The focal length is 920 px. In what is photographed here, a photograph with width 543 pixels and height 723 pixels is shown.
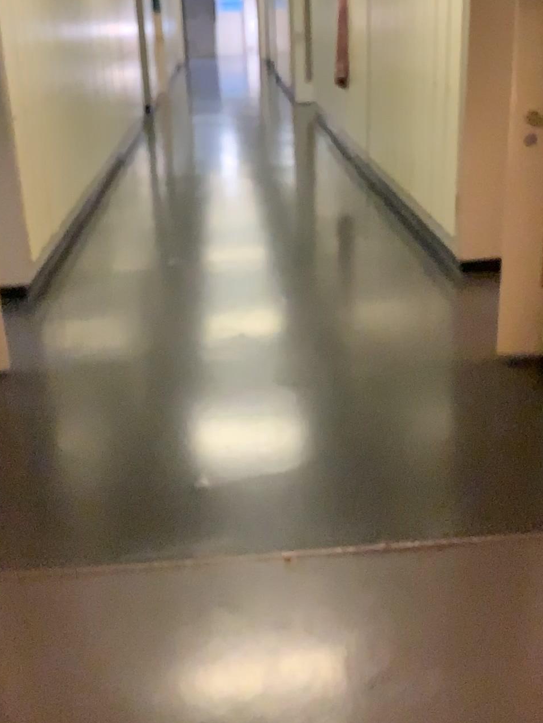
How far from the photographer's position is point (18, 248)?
15.8ft

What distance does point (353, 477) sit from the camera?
3027mm

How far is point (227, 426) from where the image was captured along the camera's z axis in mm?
3415

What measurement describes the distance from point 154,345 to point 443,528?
191cm

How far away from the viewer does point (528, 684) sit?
209cm

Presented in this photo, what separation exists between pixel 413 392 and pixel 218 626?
1578 mm

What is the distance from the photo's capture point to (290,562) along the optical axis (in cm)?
259

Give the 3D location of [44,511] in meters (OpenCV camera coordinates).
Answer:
(-0.71, 0.47, 2.89)

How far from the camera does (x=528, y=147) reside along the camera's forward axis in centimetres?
374

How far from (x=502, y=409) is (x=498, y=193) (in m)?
1.66

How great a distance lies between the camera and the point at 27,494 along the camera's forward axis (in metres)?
2.99

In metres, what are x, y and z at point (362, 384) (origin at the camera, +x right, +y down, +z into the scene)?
(0.37, 0.09, 3.74)

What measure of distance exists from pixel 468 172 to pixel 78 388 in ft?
7.98

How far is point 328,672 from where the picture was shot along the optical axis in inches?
85.0

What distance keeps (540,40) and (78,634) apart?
275cm

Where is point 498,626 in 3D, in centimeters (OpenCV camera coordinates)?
(56, 66, 229)

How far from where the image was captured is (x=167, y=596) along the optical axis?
2466 mm
